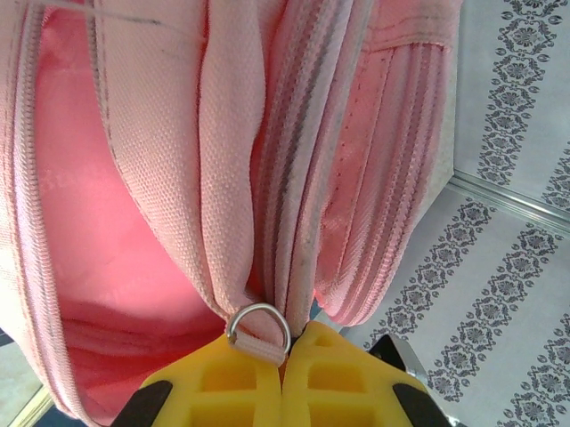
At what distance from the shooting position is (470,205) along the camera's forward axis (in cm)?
82.5

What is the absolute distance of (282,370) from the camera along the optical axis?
0.069 m

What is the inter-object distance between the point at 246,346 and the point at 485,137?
760 mm

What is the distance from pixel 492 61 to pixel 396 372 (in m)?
0.620

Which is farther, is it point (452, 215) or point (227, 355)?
point (452, 215)

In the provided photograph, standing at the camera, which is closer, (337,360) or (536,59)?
(337,360)

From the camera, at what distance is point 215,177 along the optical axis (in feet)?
0.249

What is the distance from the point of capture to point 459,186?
2.764ft

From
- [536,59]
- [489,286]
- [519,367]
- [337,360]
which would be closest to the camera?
[337,360]

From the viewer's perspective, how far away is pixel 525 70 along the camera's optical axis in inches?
20.26

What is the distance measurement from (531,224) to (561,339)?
0.240 m

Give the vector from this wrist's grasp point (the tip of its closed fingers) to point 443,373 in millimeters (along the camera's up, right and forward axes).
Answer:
(-281, 330, 603)

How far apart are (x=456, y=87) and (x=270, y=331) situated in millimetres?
680

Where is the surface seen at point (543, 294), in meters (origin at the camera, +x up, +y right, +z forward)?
(-0.155, 0.529, 0.692)

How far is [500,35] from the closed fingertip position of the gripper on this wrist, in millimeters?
584

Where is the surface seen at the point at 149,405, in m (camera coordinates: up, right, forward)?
(-0.031, -0.021, 0.057)

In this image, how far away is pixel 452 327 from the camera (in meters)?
0.726

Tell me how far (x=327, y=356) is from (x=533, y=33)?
1.900 feet

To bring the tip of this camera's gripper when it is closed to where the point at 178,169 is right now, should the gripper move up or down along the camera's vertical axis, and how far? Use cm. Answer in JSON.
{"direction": "up", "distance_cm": 4.5}

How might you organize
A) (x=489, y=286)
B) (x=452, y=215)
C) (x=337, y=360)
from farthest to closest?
(x=452, y=215) → (x=489, y=286) → (x=337, y=360)

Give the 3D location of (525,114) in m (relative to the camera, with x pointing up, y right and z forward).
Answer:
(0.171, 0.412, 0.580)

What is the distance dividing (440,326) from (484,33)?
55.2cm

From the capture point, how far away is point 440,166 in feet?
2.281

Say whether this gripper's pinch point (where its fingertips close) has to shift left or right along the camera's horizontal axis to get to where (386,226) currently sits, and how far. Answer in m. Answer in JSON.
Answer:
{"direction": "right", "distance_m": 0.033}

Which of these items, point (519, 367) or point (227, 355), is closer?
point (227, 355)

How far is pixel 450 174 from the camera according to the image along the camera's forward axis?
77.1 centimetres

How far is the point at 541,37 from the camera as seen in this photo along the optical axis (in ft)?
1.510
